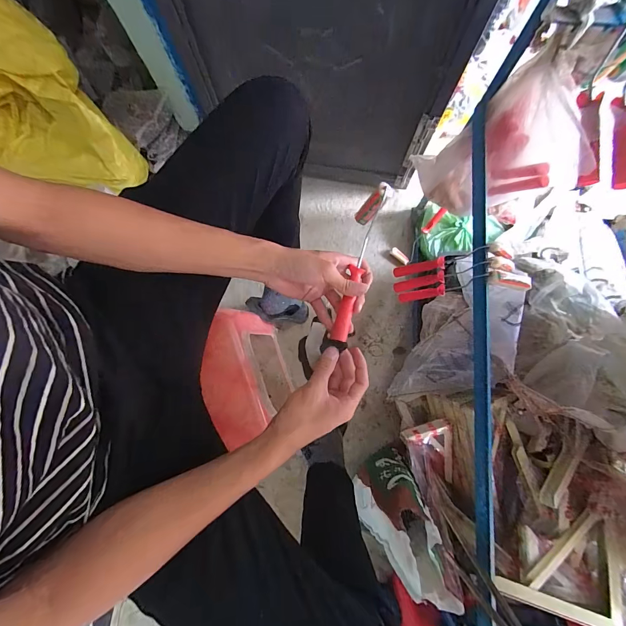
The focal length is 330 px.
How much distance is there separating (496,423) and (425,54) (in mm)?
797

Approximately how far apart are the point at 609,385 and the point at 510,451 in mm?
256

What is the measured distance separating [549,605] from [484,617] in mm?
119

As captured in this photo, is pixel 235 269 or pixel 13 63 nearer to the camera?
pixel 235 269

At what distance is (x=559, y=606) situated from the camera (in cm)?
59.9

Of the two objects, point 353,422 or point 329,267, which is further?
point 353,422

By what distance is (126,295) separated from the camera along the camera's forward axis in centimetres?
44.2

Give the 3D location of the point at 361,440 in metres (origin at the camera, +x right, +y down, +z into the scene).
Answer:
(0.140, 0.363, 0.938)

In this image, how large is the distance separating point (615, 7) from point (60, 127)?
3.610ft

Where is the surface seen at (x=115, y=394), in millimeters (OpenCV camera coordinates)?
(-252, 104, 425)

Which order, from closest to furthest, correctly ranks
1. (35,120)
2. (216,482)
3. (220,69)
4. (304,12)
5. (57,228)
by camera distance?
(57,228)
(216,482)
(304,12)
(220,69)
(35,120)

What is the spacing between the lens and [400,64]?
676mm

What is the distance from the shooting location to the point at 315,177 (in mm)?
1065

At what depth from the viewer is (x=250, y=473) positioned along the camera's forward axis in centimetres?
36.1

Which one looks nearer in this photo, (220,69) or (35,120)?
(220,69)

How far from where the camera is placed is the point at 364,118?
0.837 m

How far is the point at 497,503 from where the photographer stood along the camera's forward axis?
2.550 ft

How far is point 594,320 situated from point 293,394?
622mm

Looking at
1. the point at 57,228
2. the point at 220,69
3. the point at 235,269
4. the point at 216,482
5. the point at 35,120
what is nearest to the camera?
the point at 57,228

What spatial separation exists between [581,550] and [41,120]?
1.650 meters

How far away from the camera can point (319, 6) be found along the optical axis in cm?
60.3

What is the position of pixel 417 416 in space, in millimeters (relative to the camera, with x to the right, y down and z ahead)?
(287, 283, 898)

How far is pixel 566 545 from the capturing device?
2.078ft
